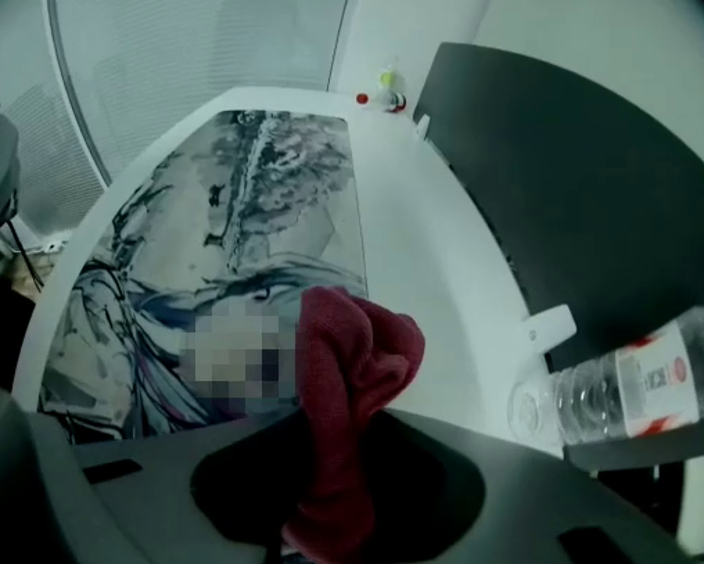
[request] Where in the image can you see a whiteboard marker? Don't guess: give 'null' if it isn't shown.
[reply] null
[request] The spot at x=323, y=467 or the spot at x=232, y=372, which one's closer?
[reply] The spot at x=323, y=467
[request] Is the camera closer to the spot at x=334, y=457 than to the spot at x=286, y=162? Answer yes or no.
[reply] Yes
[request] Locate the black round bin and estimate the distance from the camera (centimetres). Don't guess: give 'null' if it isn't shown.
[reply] null
